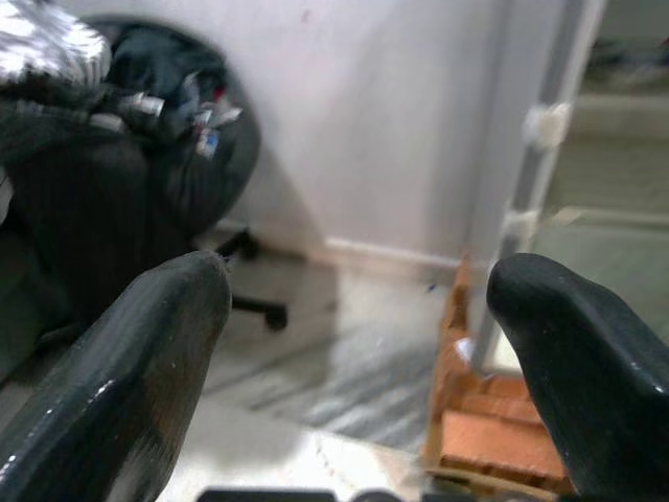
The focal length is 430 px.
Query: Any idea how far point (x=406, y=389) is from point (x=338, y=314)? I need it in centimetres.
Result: 26.3
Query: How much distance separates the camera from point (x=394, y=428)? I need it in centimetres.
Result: 86.2
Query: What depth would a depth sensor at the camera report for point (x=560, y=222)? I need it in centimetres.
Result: 59.2
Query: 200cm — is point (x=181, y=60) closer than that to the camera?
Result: Yes
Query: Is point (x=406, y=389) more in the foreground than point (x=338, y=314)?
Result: Yes
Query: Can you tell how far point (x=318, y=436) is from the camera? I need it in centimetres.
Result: 85.3
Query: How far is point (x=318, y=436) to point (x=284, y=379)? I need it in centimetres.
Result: 15.3
